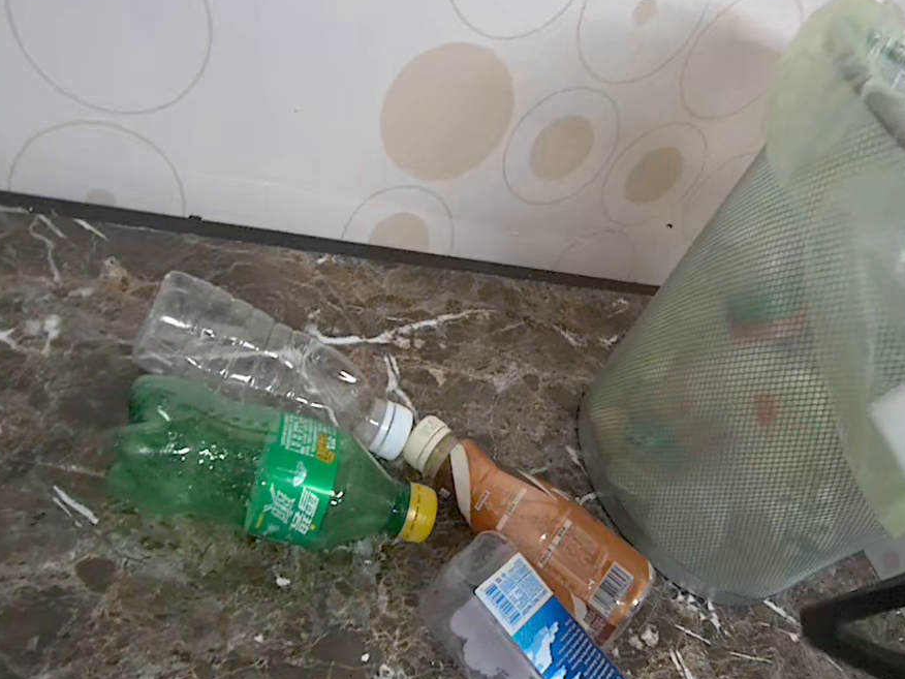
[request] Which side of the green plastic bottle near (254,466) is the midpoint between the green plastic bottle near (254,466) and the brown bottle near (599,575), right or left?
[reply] Right.
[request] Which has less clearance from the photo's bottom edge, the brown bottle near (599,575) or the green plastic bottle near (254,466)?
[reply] The brown bottle.
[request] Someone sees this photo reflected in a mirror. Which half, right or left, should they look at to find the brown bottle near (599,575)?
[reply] Left.
